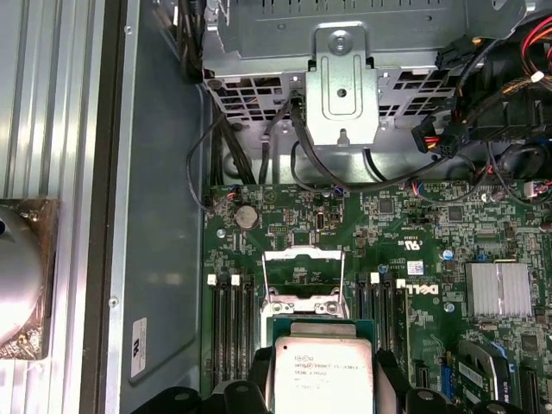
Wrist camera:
How far from the camera would you say the raised cpu cover at x=285, y=254 is (centimeters)? Just the number. Answer: 26
is the spot at x=110, y=42 nearer to camera compared to the spot at x=295, y=288
Answer yes or no. Answer: Yes
Distance, the raised cpu cover at x=285, y=254 to the grey heatsink at x=498, y=289 (centimeters)? Just the number. Answer: 18
Please determine how far apart the spot at x=410, y=230 and the spot at x=295, y=288 are. In centimeters, please. Just the number. Answer: 11
what's the real distance the spot at x=392, y=335 to the spot at x=191, y=242
In centimeters, please. Just the number. Answer: 18
For this image, determine the depth of the spot at x=191, y=242. In centimeters, please. Just the number. Answer: 29
What is the direct line distance between the spot at x=289, y=127 and the spot at x=21, y=216 (centimeters)? Just the number. Answer: 28
